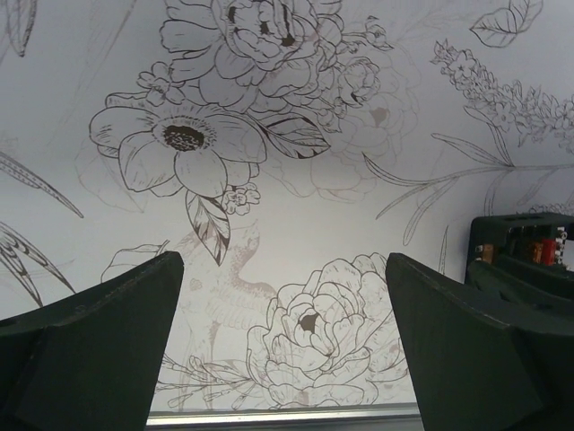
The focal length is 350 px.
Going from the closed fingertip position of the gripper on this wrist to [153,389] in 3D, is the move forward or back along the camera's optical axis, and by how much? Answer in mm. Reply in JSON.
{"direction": "back", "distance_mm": 30}

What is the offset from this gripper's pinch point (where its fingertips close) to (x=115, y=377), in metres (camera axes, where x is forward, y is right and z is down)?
(-0.057, -0.040, 0.025)

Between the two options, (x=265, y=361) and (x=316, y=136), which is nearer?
(x=316, y=136)

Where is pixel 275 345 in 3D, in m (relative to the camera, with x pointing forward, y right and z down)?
(0.254, -0.008, 0.093)

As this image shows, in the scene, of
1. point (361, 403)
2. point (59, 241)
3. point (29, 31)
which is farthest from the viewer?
point (361, 403)

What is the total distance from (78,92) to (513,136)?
303 millimetres

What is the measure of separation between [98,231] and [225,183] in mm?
80

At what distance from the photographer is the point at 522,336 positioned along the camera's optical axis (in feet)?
0.21

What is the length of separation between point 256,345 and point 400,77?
21.1 centimetres

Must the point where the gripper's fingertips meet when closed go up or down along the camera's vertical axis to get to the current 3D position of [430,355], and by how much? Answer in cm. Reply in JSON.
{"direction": "down", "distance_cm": 2.4}

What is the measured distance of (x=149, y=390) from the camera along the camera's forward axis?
0.12 meters

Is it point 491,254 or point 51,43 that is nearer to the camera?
point 51,43

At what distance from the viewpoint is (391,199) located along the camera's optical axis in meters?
0.26

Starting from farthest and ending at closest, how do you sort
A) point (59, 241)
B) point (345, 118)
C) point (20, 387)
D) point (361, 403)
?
point (361, 403)
point (345, 118)
point (59, 241)
point (20, 387)

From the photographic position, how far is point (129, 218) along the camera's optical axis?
21.0 centimetres

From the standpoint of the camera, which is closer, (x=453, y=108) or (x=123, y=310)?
(x=123, y=310)

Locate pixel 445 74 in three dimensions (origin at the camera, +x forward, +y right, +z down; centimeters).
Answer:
(24.6, 11.1, -10.0)

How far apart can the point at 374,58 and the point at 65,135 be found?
0.19 metres

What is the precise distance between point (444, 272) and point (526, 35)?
0.19m

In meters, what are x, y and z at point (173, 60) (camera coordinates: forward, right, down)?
(0.198, -0.065, -0.089)

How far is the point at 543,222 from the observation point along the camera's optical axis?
0.27 metres

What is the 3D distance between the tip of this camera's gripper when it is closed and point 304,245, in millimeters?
96

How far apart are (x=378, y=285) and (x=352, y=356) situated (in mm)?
60

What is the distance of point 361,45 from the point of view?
225mm

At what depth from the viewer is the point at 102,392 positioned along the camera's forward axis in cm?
8.7

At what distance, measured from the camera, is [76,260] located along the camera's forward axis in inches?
8.13

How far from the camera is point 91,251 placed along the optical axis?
0.21 meters
